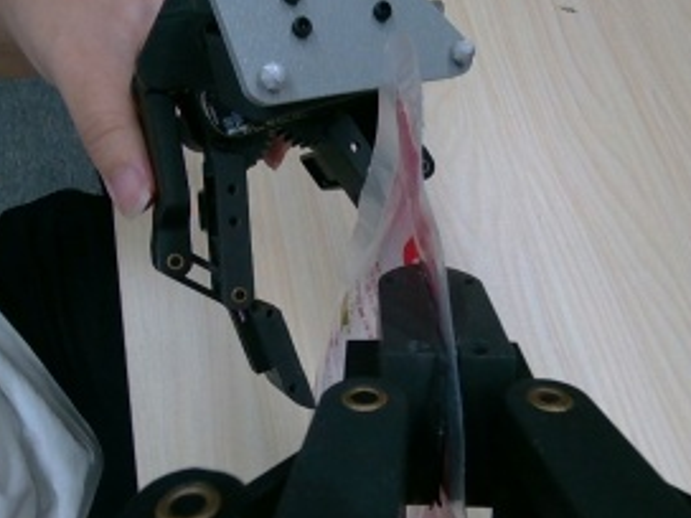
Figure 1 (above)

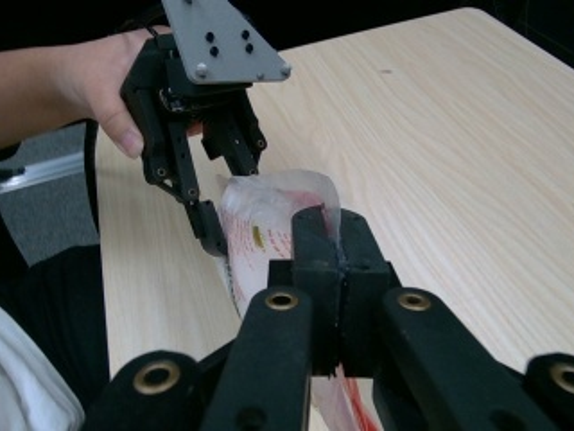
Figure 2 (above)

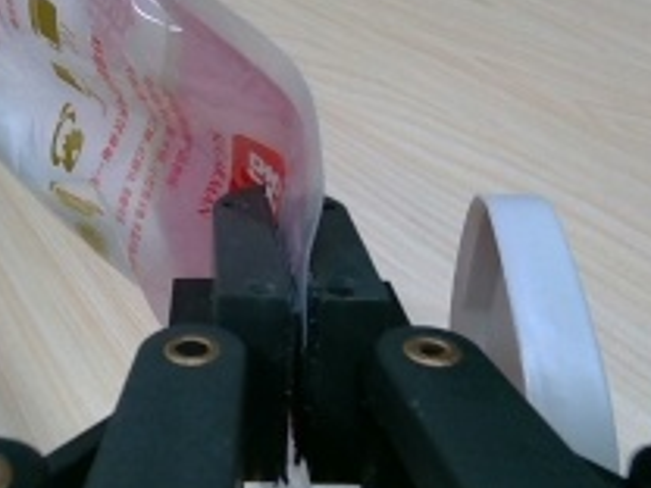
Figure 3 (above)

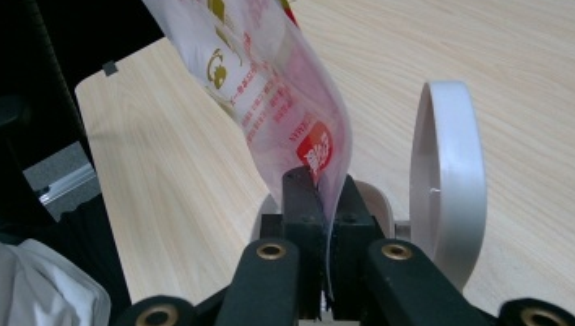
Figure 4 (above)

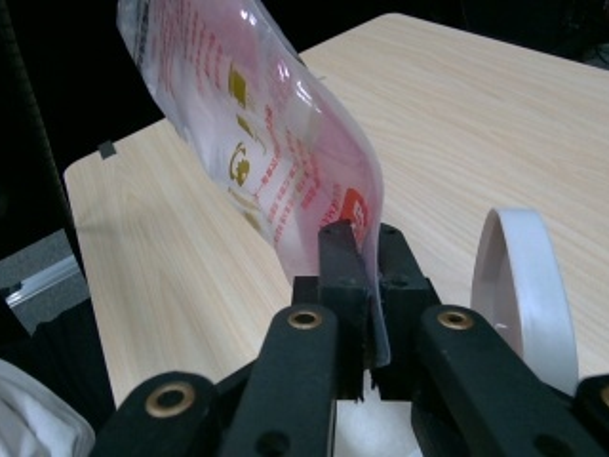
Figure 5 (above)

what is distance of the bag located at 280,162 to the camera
13.5 cm
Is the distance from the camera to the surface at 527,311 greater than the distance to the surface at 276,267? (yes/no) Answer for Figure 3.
yes
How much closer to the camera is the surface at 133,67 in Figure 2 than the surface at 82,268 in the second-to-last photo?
20.1 cm
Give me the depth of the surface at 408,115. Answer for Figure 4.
36.2 cm
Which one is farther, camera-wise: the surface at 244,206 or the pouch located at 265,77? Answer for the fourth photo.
the surface at 244,206
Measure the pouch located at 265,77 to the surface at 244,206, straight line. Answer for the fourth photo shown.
22.0 cm
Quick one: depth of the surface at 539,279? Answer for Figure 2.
31.7 cm
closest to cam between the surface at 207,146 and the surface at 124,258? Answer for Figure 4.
the surface at 124,258
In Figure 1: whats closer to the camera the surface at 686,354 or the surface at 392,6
the surface at 392,6
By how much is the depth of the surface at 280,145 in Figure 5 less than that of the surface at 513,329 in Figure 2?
16.3 cm
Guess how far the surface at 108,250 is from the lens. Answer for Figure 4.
43.8 cm
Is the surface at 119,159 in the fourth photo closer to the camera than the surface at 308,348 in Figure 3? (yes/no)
no
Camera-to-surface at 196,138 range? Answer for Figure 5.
17.0 cm
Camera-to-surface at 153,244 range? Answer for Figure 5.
43.5 cm
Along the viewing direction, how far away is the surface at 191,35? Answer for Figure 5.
13.7 cm
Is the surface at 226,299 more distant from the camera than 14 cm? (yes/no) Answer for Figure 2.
yes
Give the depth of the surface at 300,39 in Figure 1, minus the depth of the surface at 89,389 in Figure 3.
-18.1 cm
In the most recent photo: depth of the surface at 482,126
43.8 cm
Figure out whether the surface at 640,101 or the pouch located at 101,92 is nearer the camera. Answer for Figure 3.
the pouch located at 101,92
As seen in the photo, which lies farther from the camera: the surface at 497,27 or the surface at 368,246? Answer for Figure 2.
the surface at 497,27
